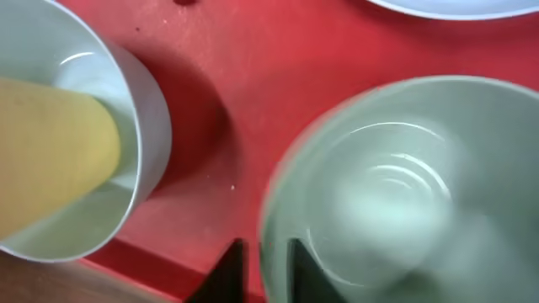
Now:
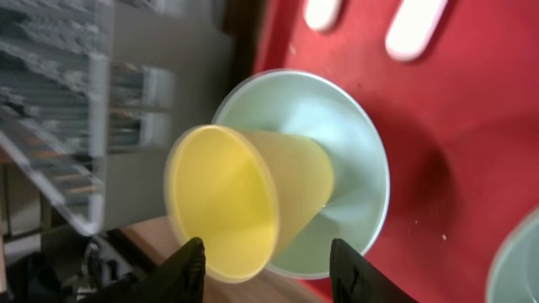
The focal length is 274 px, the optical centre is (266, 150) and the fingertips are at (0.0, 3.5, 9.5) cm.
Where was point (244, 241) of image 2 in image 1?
out of view
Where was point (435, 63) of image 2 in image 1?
[213, 3]
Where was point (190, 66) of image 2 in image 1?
out of view
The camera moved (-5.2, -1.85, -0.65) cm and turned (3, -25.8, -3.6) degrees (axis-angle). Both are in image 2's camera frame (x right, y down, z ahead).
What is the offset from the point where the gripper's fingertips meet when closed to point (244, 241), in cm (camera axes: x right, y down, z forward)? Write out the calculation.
Match in image 1: out of view, so can't triangulate
Depth ≈ 15.3 cm
Right of the camera = (x - centre x) * depth / focal length = (244 - 266) * 15.3 / 274 = -1.2 cm
Down from the camera = (y - centre y) * depth / focal length = (241 - 150) * 15.3 / 274 = 5.1 cm
Offset = (right, down, depth) - fingertips = (-1.2, 5.1, 15.3) - (0.0, 3.5, 9.5) = (-1.2, 1.6, 5.8) cm
Between the fingers? no
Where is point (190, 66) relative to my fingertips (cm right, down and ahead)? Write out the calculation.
Match in image 1: out of view, so can't triangulate
Depth ≈ 20.6 cm
Right of the camera = (x - centre x) * depth / focal length = (190 - 266) * 20.6 / 274 = -5.7 cm
Down from the camera = (y - centre y) * depth / focal length = (66 - 150) * 20.6 / 274 = -6.3 cm
Offset = (right, down, depth) - fingertips = (-5.7, -6.3, 20.6) - (0.0, 3.5, 9.5) = (-5.7, -9.8, 11.1) cm
Between the fingers? no
